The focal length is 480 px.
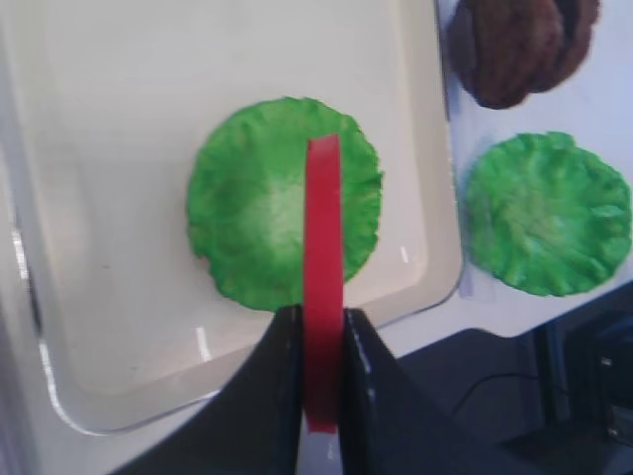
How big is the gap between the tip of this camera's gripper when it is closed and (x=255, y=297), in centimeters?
14.2

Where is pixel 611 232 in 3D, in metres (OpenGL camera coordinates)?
(0.183, -0.010, -0.303)

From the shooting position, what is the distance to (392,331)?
1.097 feet

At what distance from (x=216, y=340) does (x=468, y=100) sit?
0.817 feet

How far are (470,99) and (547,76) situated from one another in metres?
0.082

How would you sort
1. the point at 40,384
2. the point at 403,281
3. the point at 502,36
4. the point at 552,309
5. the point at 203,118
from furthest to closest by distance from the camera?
the point at 552,309
the point at 403,281
the point at 502,36
the point at 203,118
the point at 40,384

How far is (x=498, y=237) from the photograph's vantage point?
0.362 metres

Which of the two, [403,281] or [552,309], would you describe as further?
[552,309]

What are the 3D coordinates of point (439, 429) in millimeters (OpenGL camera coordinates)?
(17, -30, -68)

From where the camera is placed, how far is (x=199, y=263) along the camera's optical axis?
0.263 m

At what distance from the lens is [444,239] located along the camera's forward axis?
1.108 feet

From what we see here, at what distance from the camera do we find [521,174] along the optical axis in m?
0.342

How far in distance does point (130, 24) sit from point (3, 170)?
0.303 ft

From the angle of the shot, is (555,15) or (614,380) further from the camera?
(614,380)

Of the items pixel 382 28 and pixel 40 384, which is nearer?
pixel 40 384

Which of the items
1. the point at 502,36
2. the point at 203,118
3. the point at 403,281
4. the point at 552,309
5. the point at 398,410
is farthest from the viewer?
the point at 552,309

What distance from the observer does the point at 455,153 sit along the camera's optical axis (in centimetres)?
35.9

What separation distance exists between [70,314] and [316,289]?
0.177 metres

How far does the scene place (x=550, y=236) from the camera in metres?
0.335

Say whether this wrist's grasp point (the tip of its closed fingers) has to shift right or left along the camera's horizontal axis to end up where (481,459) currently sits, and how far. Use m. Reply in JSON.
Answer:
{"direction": "right", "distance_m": 0.019}

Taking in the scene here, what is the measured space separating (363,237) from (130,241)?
12.9cm

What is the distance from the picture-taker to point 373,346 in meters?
0.095

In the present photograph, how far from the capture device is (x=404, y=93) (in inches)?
12.98

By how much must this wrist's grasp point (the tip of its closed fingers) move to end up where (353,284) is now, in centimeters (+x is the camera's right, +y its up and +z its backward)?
(2.3, -1.7, -19.6)

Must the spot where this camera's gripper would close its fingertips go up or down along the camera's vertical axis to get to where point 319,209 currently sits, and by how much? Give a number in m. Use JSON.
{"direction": "up", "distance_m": 0.029}

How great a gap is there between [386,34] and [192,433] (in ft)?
0.978

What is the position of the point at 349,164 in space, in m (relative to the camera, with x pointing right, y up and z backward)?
(0.019, 0.030, -0.282)
